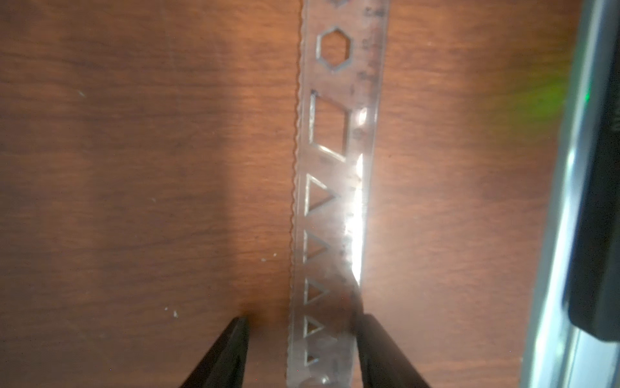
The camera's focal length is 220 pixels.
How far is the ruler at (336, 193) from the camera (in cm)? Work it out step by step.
Physical size ≈ 3.0 cm
Endpoints: (294, 191), (368, 195)
Size in the image = √((368 − 294)² + (195 − 191)²) = 74 px
Distance = focal length × physical size ÷ size in the image = 220 × 3.0 ÷ 74 = 8.9 cm
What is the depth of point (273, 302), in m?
0.096
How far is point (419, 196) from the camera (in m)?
0.092
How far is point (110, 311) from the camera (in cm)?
9.6
